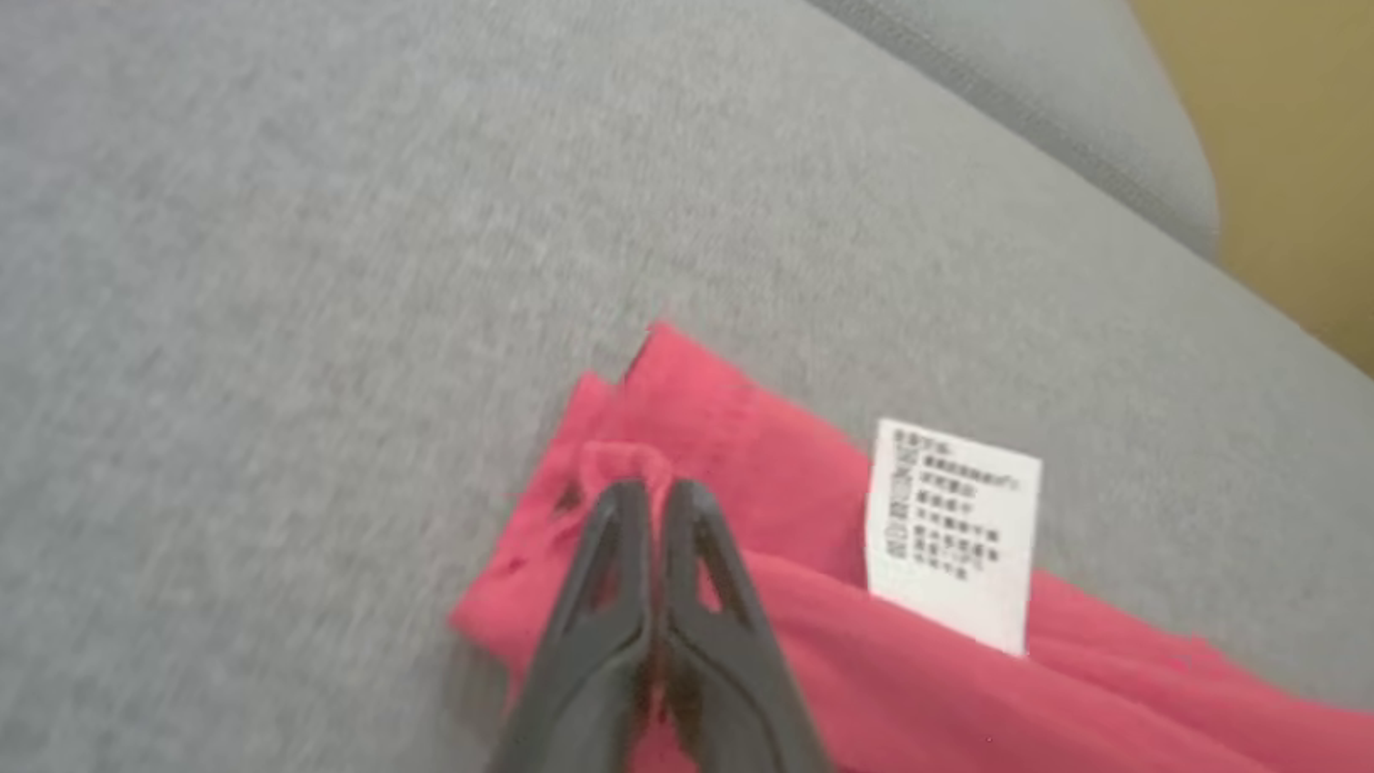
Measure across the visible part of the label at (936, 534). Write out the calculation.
True size ≈ 2.7 cm
Opposite edges: (865, 528), (1033, 544)
Apparent size = √((1033 - 865)² + (544 - 528)²) = 169 px
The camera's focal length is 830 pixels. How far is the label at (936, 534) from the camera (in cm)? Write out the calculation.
Depth = focal length × true size / apparent size = 830 × 2.7 / 169 = 13.3 cm
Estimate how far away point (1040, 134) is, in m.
0.497
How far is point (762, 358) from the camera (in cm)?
16.1
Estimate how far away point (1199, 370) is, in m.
0.260
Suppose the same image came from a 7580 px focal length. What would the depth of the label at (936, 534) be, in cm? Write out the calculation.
Depth = focal length × true size / apparent size = 7580 × 2.7 / 169 = 121.1 cm
